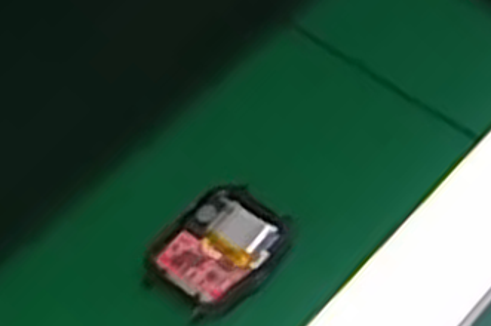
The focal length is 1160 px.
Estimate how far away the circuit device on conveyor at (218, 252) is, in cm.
40.0
